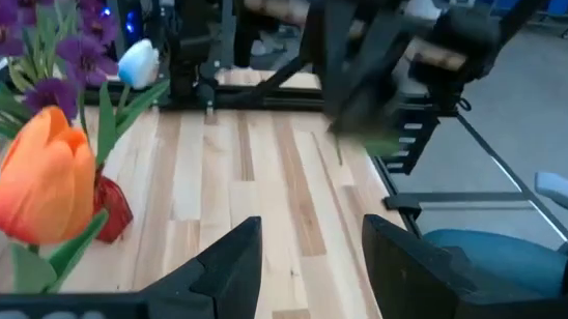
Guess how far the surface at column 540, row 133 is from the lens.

The surface at column 540, row 133 sits about 255.7 centimeters away.

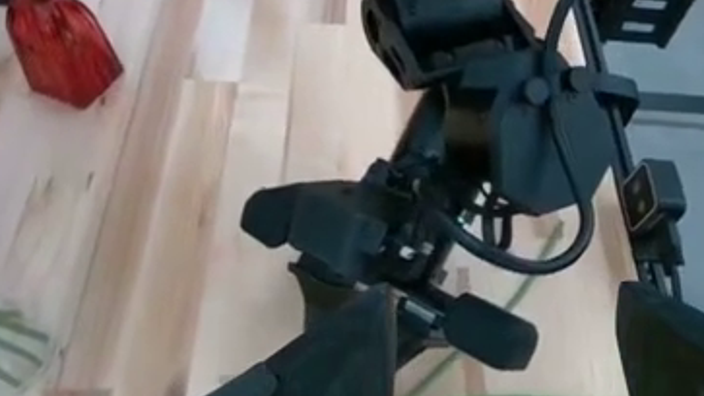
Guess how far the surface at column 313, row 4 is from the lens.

The surface at column 313, row 4 sits about 61.3 centimeters away.

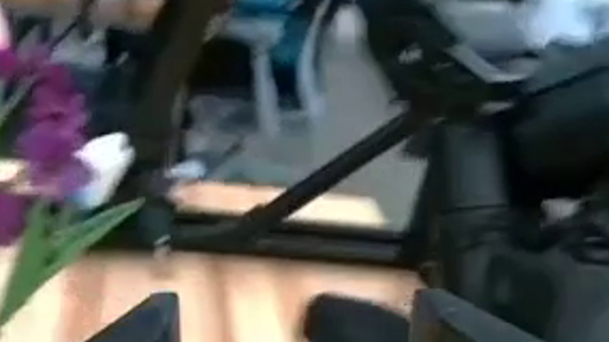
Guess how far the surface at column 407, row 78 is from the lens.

The surface at column 407, row 78 sits about 38.1 centimeters away.

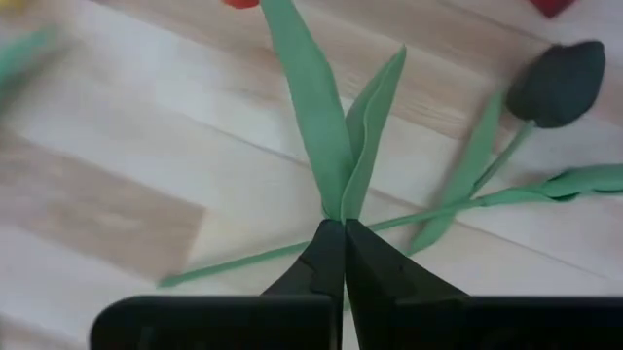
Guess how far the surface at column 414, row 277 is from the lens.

The surface at column 414, row 277 sits about 6.5 centimeters away.

